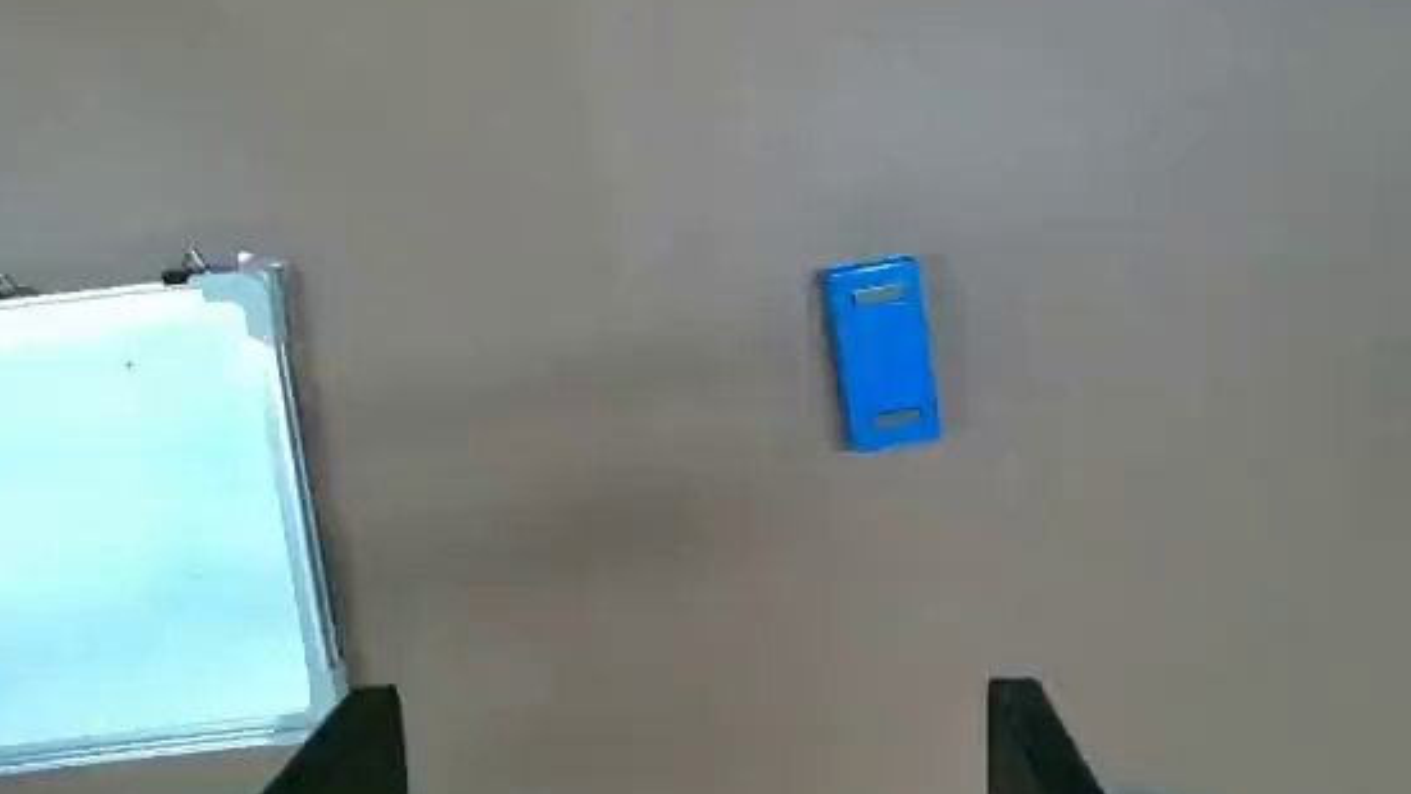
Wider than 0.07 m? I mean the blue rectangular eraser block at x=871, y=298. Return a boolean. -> false
